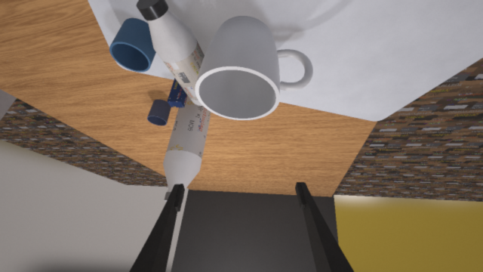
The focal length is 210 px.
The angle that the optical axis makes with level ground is 27 degrees.
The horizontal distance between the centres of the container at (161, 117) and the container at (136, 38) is 17.4 cm.
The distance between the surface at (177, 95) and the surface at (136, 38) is 10.4 cm.
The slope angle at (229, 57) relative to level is 89 degrees.
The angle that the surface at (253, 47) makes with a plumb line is 3 degrees.
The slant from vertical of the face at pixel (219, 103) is 1 degree.
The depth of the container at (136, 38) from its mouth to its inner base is 4.3 cm.
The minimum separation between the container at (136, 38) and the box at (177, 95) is 5.9 cm.
